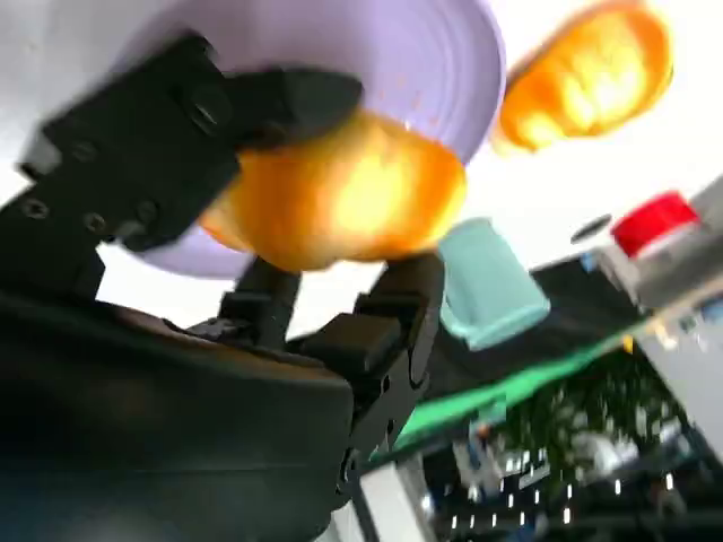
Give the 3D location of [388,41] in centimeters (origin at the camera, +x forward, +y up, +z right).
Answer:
(18.9, 10.1, 1.1)

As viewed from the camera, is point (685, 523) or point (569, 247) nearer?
point (569, 247)

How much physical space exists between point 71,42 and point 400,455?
3.894 feet

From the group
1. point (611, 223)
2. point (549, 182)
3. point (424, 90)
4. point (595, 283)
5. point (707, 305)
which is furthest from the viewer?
point (707, 305)

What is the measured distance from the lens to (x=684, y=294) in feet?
5.494

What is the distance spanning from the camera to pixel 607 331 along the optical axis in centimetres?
90.4

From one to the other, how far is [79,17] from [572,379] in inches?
169.26

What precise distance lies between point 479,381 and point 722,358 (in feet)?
5.582

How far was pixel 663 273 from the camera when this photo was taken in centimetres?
173.3

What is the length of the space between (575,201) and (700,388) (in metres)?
2.140

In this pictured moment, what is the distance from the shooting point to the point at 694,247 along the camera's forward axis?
1663mm

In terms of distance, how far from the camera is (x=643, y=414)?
11.407 feet

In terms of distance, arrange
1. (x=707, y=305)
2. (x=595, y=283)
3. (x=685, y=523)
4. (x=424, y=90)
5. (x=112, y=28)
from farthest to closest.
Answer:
1. (x=685, y=523)
2. (x=707, y=305)
3. (x=595, y=283)
4. (x=424, y=90)
5. (x=112, y=28)

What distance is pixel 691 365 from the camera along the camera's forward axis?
2.012 meters

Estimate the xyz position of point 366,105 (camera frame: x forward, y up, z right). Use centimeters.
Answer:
(22.0, 8.5, 0.2)

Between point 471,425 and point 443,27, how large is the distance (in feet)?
4.256

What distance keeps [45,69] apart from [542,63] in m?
0.229

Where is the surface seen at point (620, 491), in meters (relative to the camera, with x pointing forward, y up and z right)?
(4.219, -2.091, 2.494)

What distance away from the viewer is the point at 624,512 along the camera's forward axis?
418.5 cm

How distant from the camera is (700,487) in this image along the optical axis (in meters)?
3.927

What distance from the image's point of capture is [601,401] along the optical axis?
363.1 cm

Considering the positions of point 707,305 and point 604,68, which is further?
point 707,305
